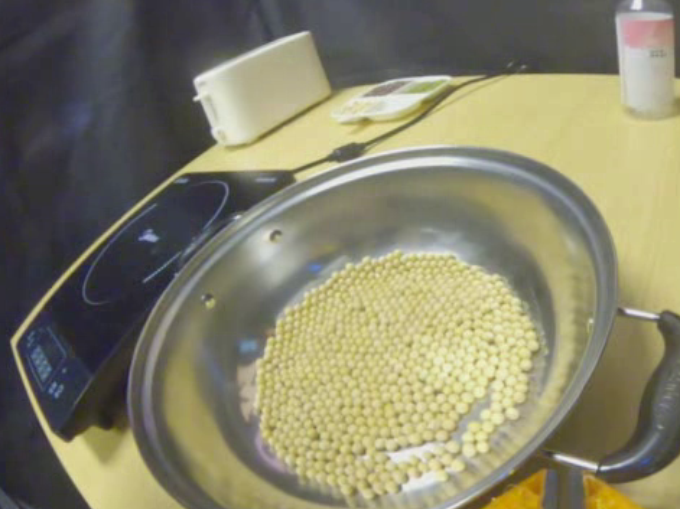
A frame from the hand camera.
(1) What's the distance from my viewpoint to the surface at 653,188? Use centimetres. Just the number.
Solution: 30.7
(2) Estimate the distance between the camera and the surface at 608,137. Use centimetres. Just the number.
Solution: 39.6
(3) Of the surface at 631,105 and the surface at 494,222, which is a longer way from the camera?
Solution: surface at 631,105
(4) Is the surface at 338,42 at less than 200 cm from the camera? Write 1 for yes and 0 for no.
Solution: 1
(5) between the surface at 647,467 and the surface at 661,80 which is further from camera
Solution: surface at 661,80
